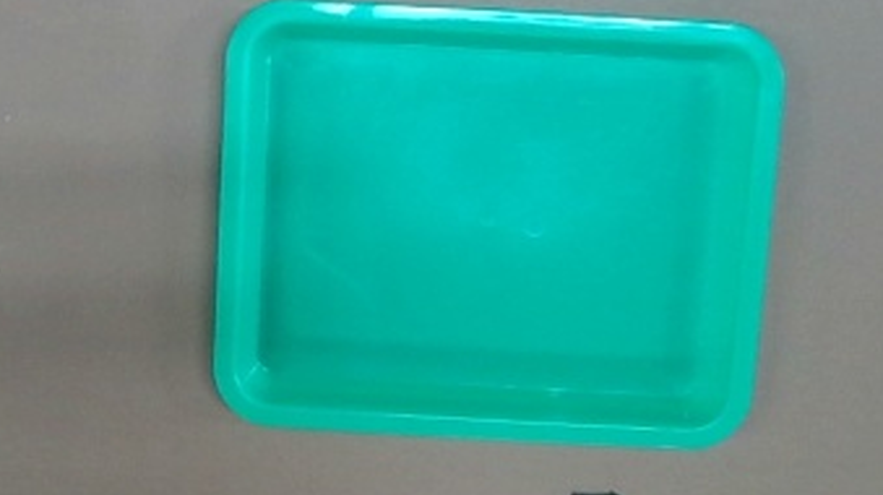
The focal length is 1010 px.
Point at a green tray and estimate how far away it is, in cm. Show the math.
Pixel: (498, 220)
Endpoints: (219, 210), (768, 239)
Apparent size = sqrt((768 - 219)^2 + (239 - 210)^2) = 550 px
True size ≈ 33.6 cm
Depth = focal length * true size / apparent size = 1010 * 33.6 / 550 = 61.7 cm
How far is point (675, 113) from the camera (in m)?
0.626
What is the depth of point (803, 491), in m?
0.652
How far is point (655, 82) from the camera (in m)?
0.624
